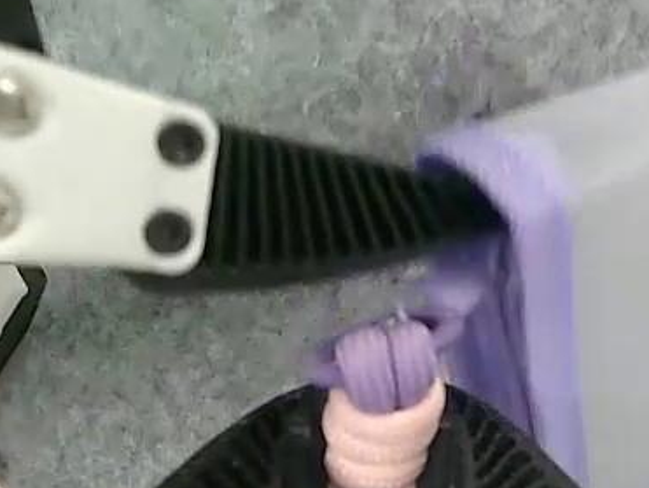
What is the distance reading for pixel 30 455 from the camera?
0.265 metres

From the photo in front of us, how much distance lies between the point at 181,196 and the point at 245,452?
40 millimetres

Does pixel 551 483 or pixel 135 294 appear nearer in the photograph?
pixel 551 483

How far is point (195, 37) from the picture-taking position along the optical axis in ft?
0.879

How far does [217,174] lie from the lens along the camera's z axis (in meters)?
0.101

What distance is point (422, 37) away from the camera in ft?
0.872

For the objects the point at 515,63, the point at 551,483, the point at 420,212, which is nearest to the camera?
the point at 551,483

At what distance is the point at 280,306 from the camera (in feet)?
0.866

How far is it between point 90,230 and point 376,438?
0.050 meters

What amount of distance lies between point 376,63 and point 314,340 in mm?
94

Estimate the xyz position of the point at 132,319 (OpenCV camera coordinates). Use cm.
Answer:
(-6.1, 2.5, 26.5)

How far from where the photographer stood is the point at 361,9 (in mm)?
267

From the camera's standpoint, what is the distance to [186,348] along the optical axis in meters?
0.265

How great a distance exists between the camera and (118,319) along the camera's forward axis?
26.5 cm

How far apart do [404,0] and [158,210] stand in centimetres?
19.7

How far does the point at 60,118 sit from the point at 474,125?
0.200 metres

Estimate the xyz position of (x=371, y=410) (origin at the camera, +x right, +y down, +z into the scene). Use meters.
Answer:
(0.007, 0.024, 0.111)

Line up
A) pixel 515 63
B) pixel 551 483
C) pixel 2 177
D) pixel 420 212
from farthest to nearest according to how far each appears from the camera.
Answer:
pixel 515 63
pixel 420 212
pixel 551 483
pixel 2 177

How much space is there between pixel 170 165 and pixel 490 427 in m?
0.060

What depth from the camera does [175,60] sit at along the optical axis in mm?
268

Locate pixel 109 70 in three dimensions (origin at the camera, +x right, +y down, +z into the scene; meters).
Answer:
(-0.068, -0.055, 0.268)

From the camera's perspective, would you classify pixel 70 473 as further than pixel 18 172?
Yes

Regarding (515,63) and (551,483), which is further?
(515,63)
